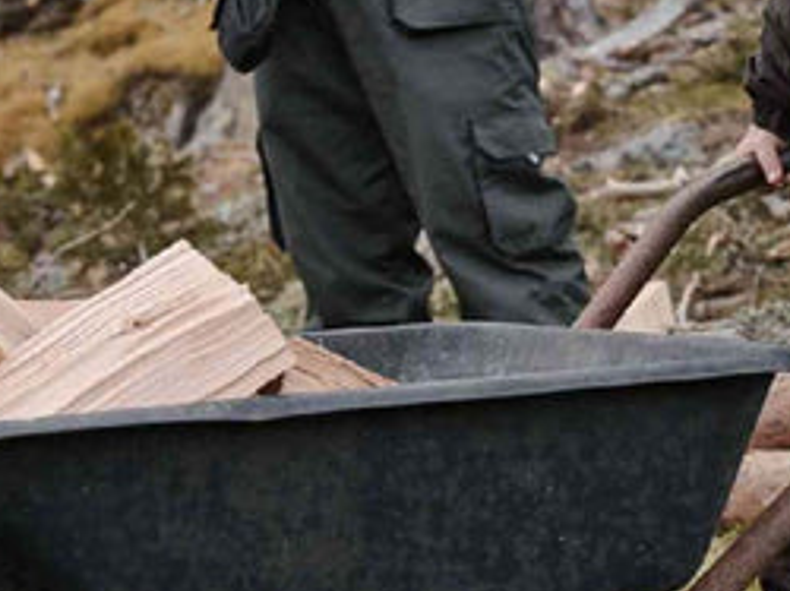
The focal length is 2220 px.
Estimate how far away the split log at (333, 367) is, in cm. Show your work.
Opposite edges: (281, 380), (389, 380)
Actual size ~ 11.9 cm
Apparent size = 389 - 281 = 108 px
Depth = focal length * actual size / apparent size = 2220 * 11.9 / 108 = 244.6 cm
